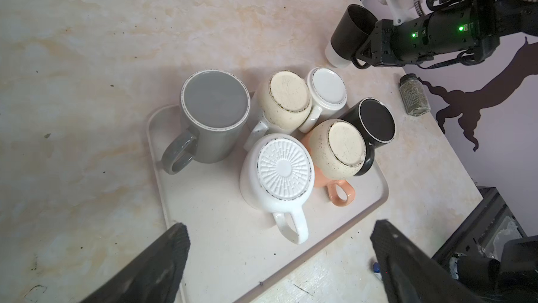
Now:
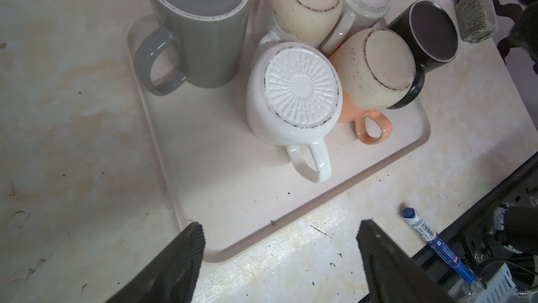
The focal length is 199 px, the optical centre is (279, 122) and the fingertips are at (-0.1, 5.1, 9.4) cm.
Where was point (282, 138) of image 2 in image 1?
[269, 207]
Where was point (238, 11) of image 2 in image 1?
[241, 122]
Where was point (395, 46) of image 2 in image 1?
[350, 133]
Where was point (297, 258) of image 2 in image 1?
out of view
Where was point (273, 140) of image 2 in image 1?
[262, 208]
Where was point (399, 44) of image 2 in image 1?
[353, 131]
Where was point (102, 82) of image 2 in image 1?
[123, 162]
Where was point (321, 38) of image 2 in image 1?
[298, 125]
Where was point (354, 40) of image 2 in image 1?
[321, 129]
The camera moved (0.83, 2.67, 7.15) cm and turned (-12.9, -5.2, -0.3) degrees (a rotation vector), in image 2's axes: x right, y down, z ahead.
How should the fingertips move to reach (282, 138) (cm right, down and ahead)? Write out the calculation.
In image 1: (269, 207)
Lens distortion: small, but non-square pixels can throw off triangulation
Depth by eye ≈ 17.6 cm
Right of the camera = (x - centre x) × depth / focal length = (282 - 279) × 17.6 / 199 = 0.3 cm
Down from the camera = (y - centre y) × depth / focal length = (138 - 122) × 17.6 / 199 = 1.4 cm
Offset = (right, down, depth) - fingertips = (0.3, 1.4, 17.6) - (-0.1, 5.1, 9.4) = (0.4, -3.7, 8.2) cm
Between the fingers? no
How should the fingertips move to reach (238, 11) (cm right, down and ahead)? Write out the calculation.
In image 1: (241, 122)
Lens distortion: small, but non-square pixels can throw off triangulation
Depth by eye ≈ 14.7 cm
Right of the camera ≈ -3.0 cm
Down from the camera ≈ -7.7 cm
Offset = (right, down, depth) - fingertips = (-3.0, -7.7, 14.7) - (-0.1, 5.1, 9.4) = (-2.9, -12.8, 5.3) cm
Between the fingers? no
